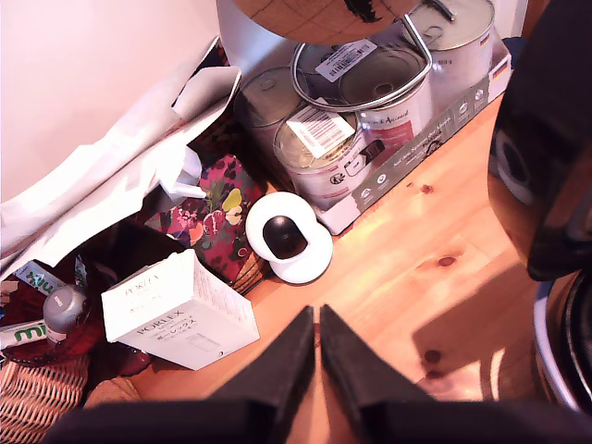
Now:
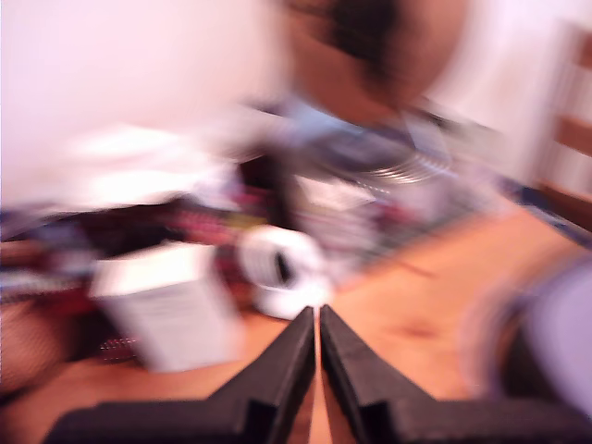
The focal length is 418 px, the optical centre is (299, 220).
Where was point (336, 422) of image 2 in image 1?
on the gripper
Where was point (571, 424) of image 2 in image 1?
on the gripper
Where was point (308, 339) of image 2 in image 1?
on the gripper
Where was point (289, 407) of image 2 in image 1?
on the gripper
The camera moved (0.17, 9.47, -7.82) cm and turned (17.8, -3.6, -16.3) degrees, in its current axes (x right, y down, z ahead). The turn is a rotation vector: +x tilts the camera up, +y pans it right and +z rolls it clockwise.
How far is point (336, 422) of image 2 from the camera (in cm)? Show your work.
Same point in image 1: it moves with the camera, so can't triangulate
Depth ~ 10.0 cm
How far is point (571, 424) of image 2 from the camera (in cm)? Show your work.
Same point in image 1: it moves with the camera, so can't triangulate
Depth ~ 5.2 cm
